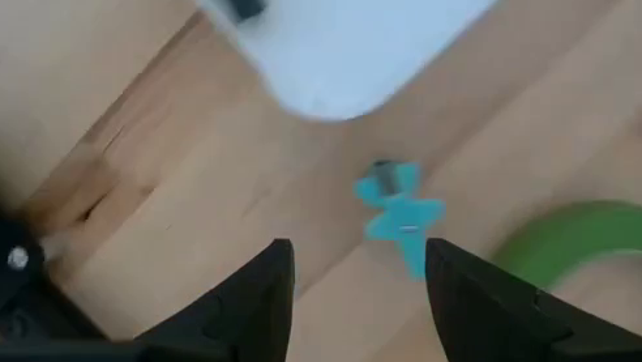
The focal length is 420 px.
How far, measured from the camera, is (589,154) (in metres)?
0.207

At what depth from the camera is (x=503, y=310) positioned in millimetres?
69

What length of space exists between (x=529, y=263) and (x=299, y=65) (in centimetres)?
14.1

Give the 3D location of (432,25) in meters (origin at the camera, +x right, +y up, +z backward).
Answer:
(0.054, 0.075, -0.204)

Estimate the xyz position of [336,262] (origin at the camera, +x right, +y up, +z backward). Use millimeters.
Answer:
(8, -42, -220)

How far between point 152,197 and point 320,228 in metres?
0.090

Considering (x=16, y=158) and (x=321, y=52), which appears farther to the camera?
(x=16, y=158)

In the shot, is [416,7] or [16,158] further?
[16,158]

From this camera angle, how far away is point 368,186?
21.2cm

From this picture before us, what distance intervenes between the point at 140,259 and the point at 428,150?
0.162 meters

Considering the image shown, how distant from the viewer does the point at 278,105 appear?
0.213m

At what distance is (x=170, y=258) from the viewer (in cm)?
22.5

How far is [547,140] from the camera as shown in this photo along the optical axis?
8.16 inches

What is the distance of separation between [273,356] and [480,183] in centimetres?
16.2

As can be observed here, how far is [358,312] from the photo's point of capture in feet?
0.729

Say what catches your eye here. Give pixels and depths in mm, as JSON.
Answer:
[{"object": "small teal stapler remover", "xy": [397, 209], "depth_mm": 208}, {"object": "green tape", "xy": [615, 248], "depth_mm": 186}]

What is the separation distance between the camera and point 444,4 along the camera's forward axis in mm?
202
